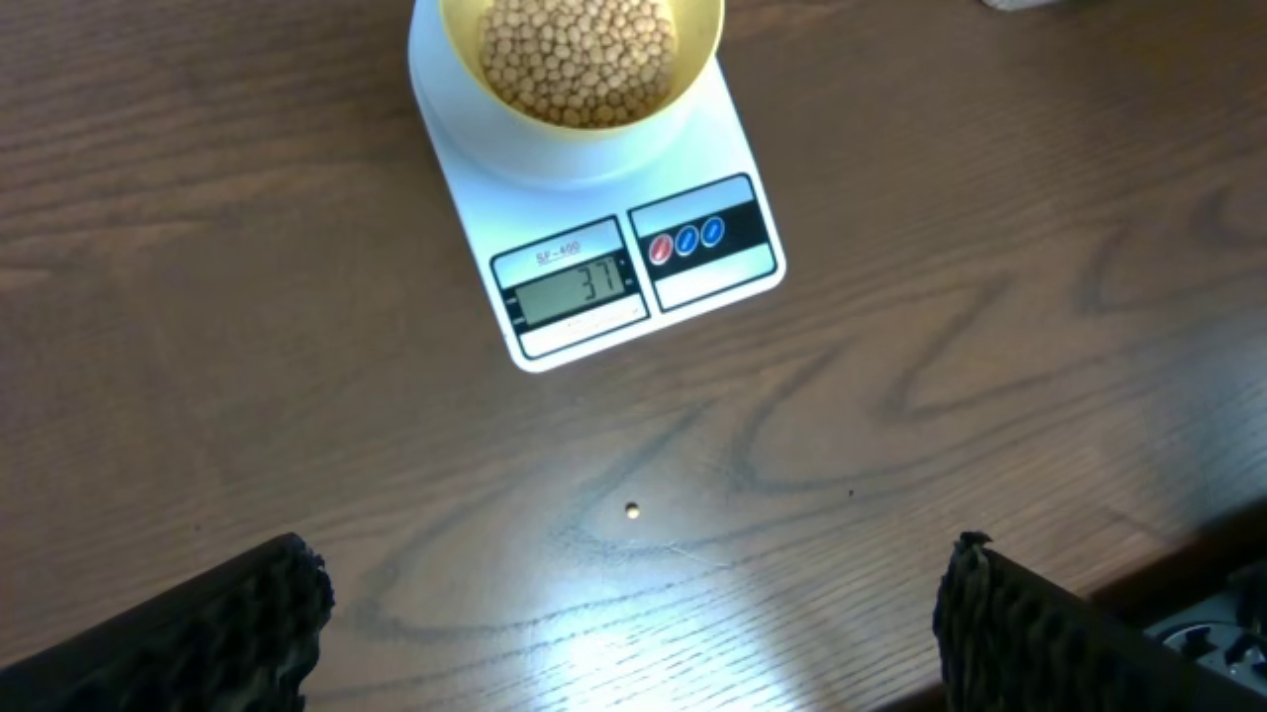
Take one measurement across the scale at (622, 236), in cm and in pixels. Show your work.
Real span ≈ 15.0 cm
Opposite edges: (453, 196), (729, 97)
Apparent span = √((729 − 453)² + (196 − 97)²) = 293 px
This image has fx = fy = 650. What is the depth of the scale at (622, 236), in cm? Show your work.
Depth = focal length × real span / apparent span = 650 × 15.0 / 293 = 33.3 cm
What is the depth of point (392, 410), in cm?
33.1
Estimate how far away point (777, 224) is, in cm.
36.0
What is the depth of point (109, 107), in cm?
32.0
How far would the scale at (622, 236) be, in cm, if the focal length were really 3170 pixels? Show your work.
Depth = focal length × real span / apparent span = 3170 × 15.0 / 293 = 162.3 cm
